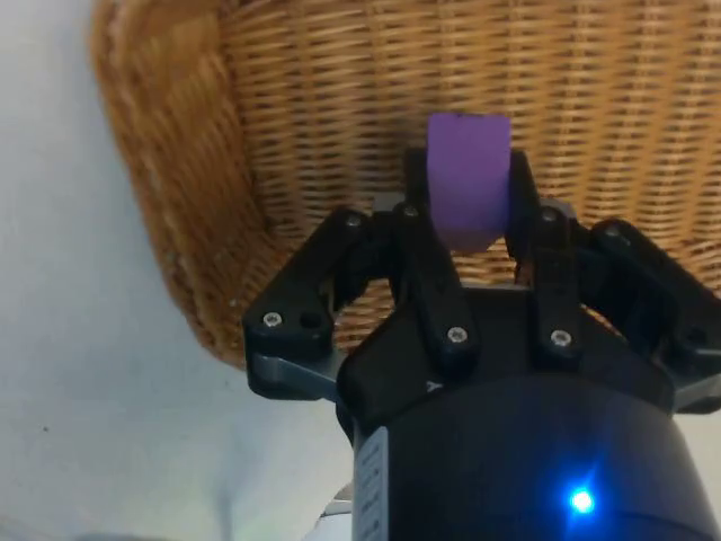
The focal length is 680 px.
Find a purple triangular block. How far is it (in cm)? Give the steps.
Pixel: (468, 182)
Edges: (465, 251), (470, 116)
Span in pixels = √((470 − 465)² + (251 − 116)²) = 135 px
True span ≈ 4.2 cm
Distance from the camera = focal length × true span / span in pixels = 680 × 4.2 / 135 = 21.2 cm
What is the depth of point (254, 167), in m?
0.308
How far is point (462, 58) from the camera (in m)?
0.277
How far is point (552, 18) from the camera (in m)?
0.265
